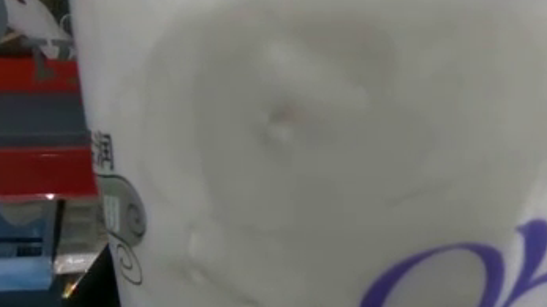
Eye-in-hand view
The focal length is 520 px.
pixel 30,117 range from camera	38 centimeters
depth reading for pixel 59,191	38 centimeters
depth to pixel 43,181	38 centimeters
